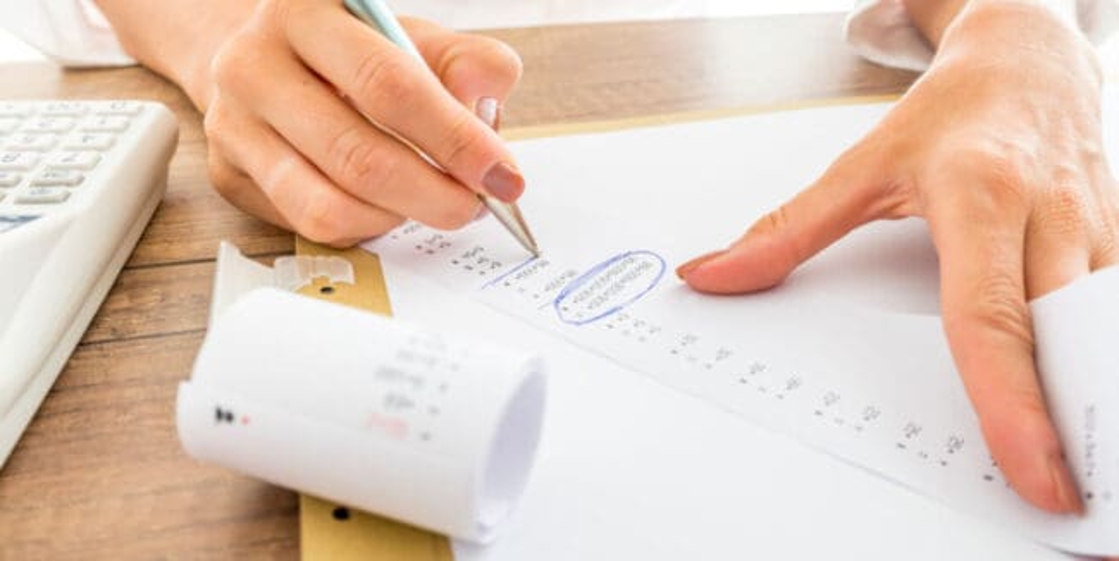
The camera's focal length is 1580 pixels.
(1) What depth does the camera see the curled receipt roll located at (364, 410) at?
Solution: 0.246 m
